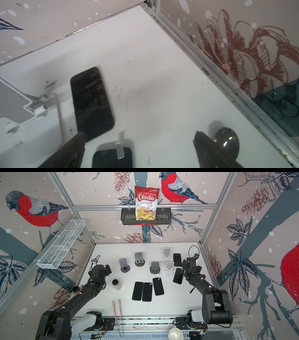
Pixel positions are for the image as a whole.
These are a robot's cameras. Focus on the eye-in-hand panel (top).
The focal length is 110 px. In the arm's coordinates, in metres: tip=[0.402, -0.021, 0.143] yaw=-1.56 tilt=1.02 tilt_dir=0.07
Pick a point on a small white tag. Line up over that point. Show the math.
Small white tag: at (120, 152)
Going straight down, the gripper lands at: (146, 141)
Error right in the picture ~ -0.044 m
Error up in the picture ~ -0.015 m
Picture right, in the arm's axes = (cos(yaw), sin(yaw)) = (cos(-1.56), sin(-1.56)) = (0.011, -1.000)
Picture up, in the arm's axes = (-sin(yaw), cos(yaw)) = (1.000, 0.011)
Move = error right * picture right + error up * picture up = -0.044 * (0.011, -1.000) + (-0.015) * (1.000, 0.011) = (-0.015, 0.044) m
Target = tip + move = (0.402, -0.021) + (-0.015, 0.044) = (0.387, 0.023) m
Length of the move = sqrt((-0.015)**2 + 0.044**2) = 0.046 m
Already lined up (within 0.02 m)? 0.046 >= 0.02, so no
